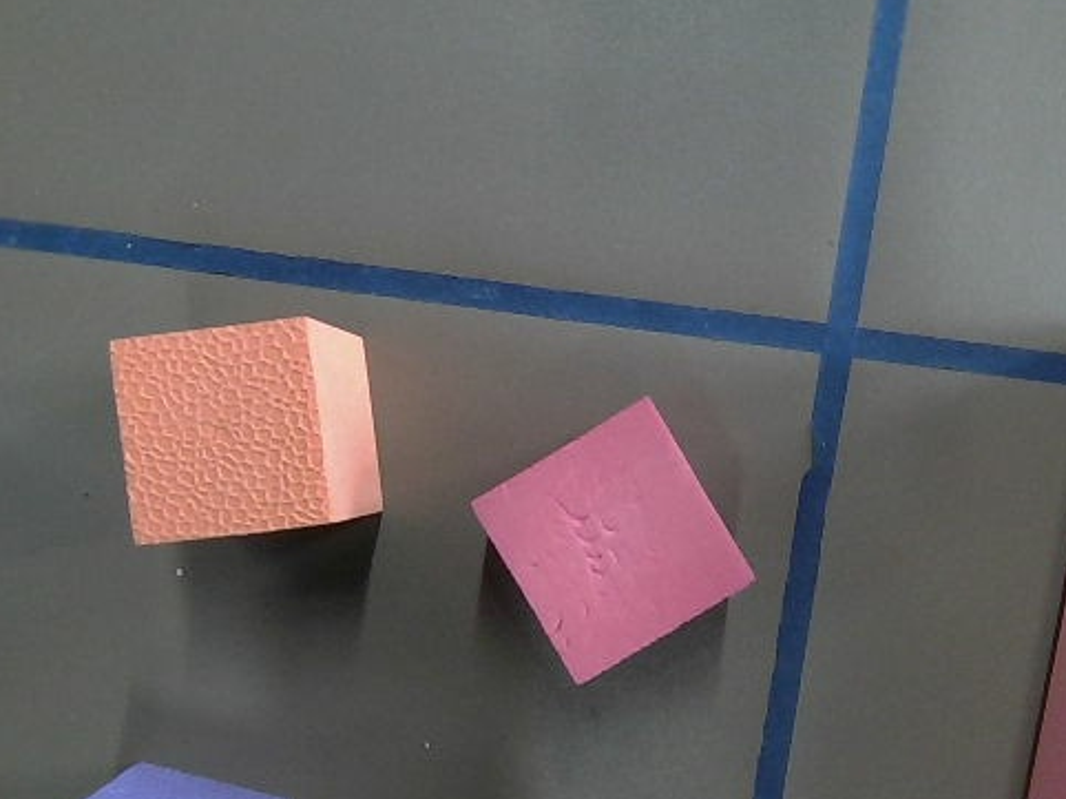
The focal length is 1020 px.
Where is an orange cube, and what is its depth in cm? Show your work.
Location: (246, 419)
Edges: (121, 444), (369, 413)
Size in the image = sqrt((369 - 121)^2 + (444 - 413)^2) = 250 px
Real size ≈ 7.8 cm
Distance from the camera = focal length * real size / size in the image = 1020 * 7.8 / 250 = 31.8 cm
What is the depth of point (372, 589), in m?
0.356
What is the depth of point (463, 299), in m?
0.348
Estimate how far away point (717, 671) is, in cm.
35.0
